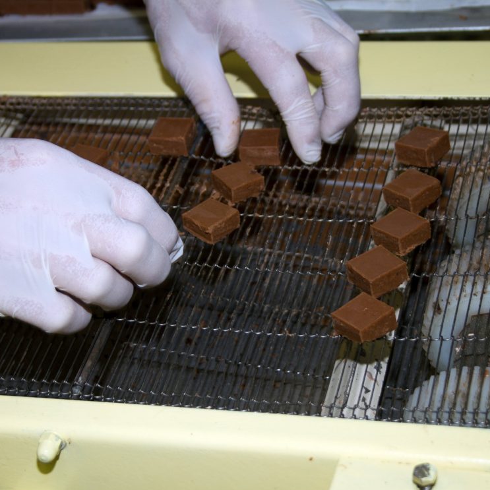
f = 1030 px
- Camera distance of the milk chocolate piece located at 376,272? Tell me briefly.
- Depth: 0.559 m.
- How much distance separates the camera from pixel 489,407? Answer in a sentence.
- It's about 0.499 m away.
- What's the distance to the chocolate square located at 364,318 from the camera position? Tell me briefly.
- 0.539 m or so.
- Compare the depth of pixel 115,93 and pixel 379,397; which is closer to the camera? Tell me briefly.
- Should be pixel 379,397.
- How far is pixel 30,343 from me, looking through this camera? Tell me briefly.
- Close to 0.590 m.
- Q: distance between pixel 489,407 and the milk chocolate piece located at 376,272? Tell me briefly.
- Straight line: 0.099 m.
- Please estimate how far pixel 115,93 lies from the chocolate square located at 364,318. Answer in a sentence.
- It comes to 0.273 m.
